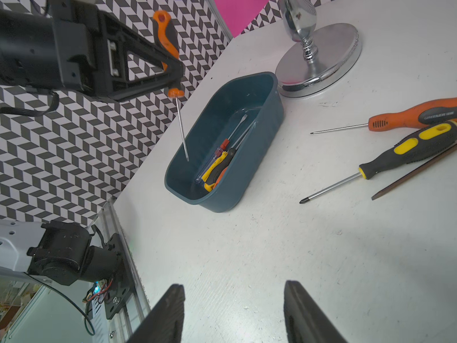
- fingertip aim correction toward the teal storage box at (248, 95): right: 5.2 centimeters, up: 5.6 centimeters
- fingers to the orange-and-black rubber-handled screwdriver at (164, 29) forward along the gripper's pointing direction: 18.3 centimeters
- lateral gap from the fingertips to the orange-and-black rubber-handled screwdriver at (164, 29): left: 6.1 centimeters
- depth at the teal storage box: 37.8 centimeters
